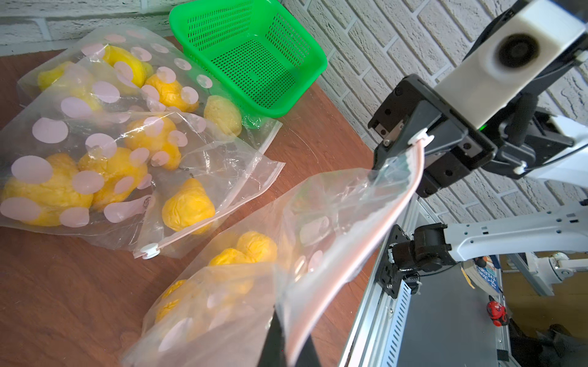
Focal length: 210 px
how far away is point (x=62, y=31) from the camera in this shot Roughly 35.8 centimeters.
Depth reading at point (x=166, y=123)? Roughly 27.7 centimeters.
Is the white slider located at (x=422, y=135) at less than 7 centimeters from the camera? (Y/N) N.
Tell me whether point (x=410, y=279) is closer to the camera than point (x=57, y=79). (Y/N) N.
